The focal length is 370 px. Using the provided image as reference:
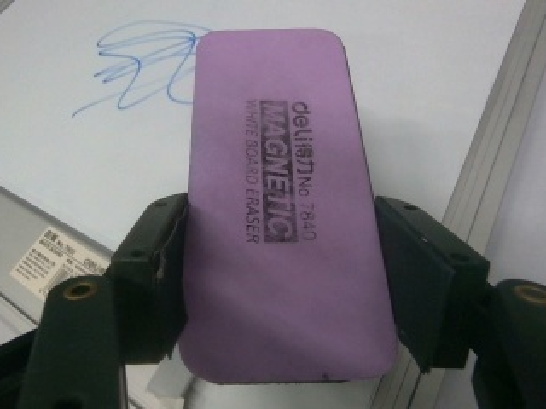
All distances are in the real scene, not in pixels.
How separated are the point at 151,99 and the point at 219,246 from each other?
0.568ft

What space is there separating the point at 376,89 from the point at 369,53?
2.7 cm

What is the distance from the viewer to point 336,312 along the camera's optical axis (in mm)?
86

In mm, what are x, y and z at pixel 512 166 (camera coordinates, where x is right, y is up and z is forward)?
(105, 17, 171)

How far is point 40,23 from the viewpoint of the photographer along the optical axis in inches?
12.26

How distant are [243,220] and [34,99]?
25.0cm

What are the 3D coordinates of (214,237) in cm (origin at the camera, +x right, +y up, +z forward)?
(-1.5, -0.8, 9.1)

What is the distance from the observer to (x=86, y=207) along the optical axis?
20.0 cm

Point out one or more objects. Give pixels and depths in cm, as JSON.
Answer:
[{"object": "whiteboard eraser", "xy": [284, 205], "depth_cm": 9.4}]

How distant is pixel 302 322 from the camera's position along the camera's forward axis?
8.4 cm

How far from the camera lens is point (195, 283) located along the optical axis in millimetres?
87

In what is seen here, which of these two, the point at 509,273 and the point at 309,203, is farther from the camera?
the point at 509,273

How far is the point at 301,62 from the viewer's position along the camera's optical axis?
0.12 m

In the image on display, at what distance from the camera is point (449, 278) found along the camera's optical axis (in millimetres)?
69

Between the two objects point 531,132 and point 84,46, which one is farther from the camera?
point 84,46

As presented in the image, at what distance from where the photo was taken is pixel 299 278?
8.8 cm

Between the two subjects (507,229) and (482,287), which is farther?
(507,229)

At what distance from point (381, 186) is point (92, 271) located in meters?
0.14
